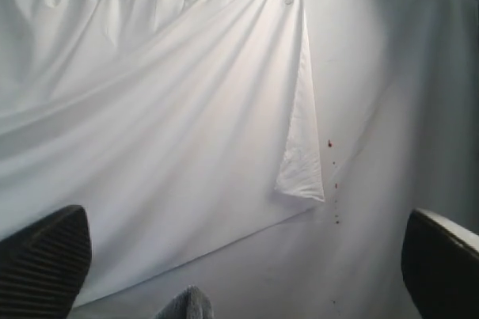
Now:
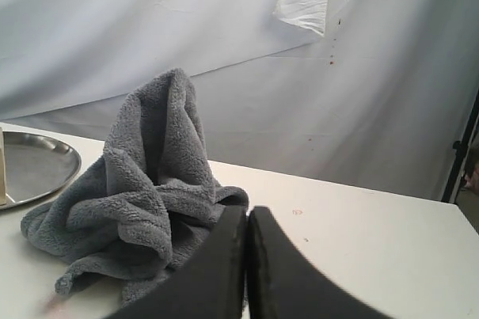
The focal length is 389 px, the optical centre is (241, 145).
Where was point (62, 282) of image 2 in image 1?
out of view
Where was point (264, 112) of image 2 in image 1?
[282, 280]
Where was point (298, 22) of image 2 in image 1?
[299, 193]
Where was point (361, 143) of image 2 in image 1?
[387, 299]
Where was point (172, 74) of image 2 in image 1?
[189, 293]
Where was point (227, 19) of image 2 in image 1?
[234, 197]
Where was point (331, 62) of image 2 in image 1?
[337, 222]
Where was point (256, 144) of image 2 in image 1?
[279, 315]
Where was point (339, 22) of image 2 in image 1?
[335, 186]
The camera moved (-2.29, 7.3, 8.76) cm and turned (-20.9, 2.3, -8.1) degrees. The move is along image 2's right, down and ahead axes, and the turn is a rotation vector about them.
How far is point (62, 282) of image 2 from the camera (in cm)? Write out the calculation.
Same point in image 1: out of view, so can't triangulate
Depth: about 36.3 cm
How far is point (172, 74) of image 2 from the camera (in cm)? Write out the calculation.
Same point in image 1: (189, 293)
Lens distortion: small
With the camera's turn undone = (189, 293) rotated by (20.9, -2.3, 8.1) degrees = (167, 136)
Shift in y = 136 - 74 = 62 px
Pixels from centre = 136 - 145 = -9 px
Depth = (focal length * move down - pixels from centre * move ahead) / shift = (389 * 7.3 - (-9) * 8.76) / 62 = (2839.7 - (-78.84)) / 62 = 2918.54 / 62 = 47.1 cm
